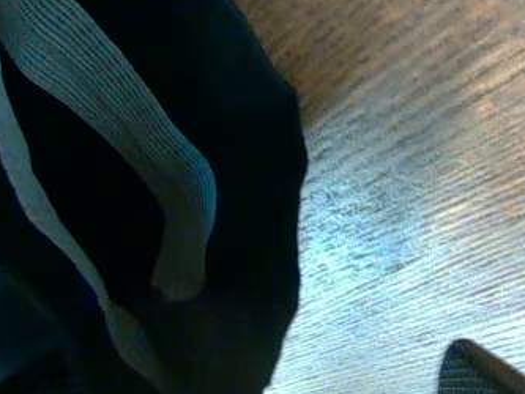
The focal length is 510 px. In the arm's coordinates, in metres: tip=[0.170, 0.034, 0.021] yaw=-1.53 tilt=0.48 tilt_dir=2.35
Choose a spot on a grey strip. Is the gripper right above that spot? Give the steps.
Grey strip: at (57, 44)
Going straight down, the gripper lands at: (324, 229)
Offset right in the image ≈ -0.048 m
Offset up in the image ≈ 0.045 m
Image right, in the arm's axes = (cos(yaw), sin(yaw)) = (cos(-1.53), sin(-1.53)) = (0.041, -0.999)
Image up, in the arm's axes = (-sin(yaw), cos(yaw)) = (0.999, 0.041)
Move = offset right × image right + offset up × image up = -0.048 × (0.041, -0.999) + 0.045 × (0.999, 0.041) = (0.043, 0.050) m
Target = tip + move = (0.170, 0.034) + (0.043, 0.050) = (0.213, 0.084) m
Length of the move = √(0.043² + 0.050²) = 0.066 m
Lined up (within 0.02 m)? 0.066 ≥ 0.02, so no
